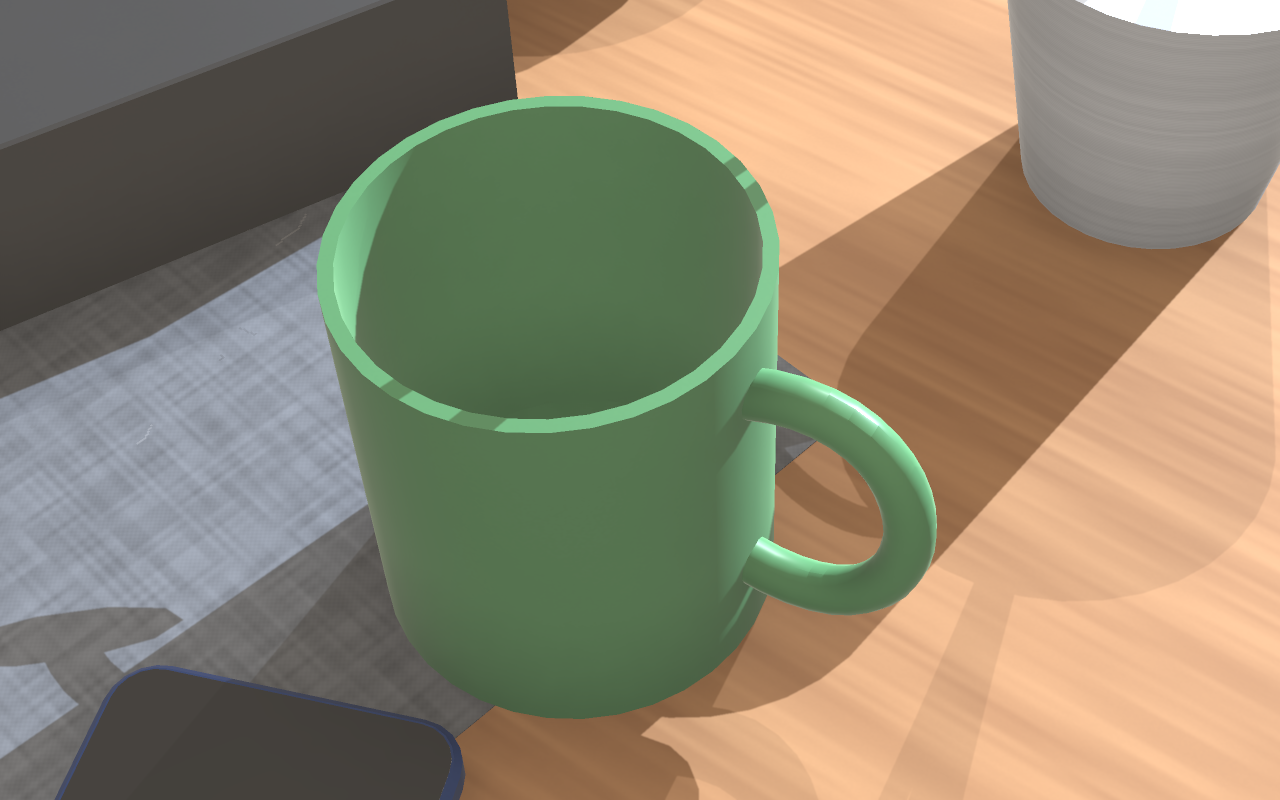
Relative to the camera, the spot at 581,227 sits at a depth of 42 centimetres.
The mug seen at 578,318 sits 44 centimetres from the camera.
The scene depth at the spot at 740,539 is 39 centimetres.
Measured from the camera, the spot at 483,577 is 38 centimetres away.
The spot at 1222,57 lies at roughly 43 centimetres from the camera.
Seen from the camera, the spot at 167,674 lies at a depth of 41 centimetres.
The depth offset of the spot at 1136,341 relative to the spot at 1150,797 is 7 centimetres.
The 3D distance between the spot at 167,674 and the mug seen at 578,318 comes to 11 centimetres.
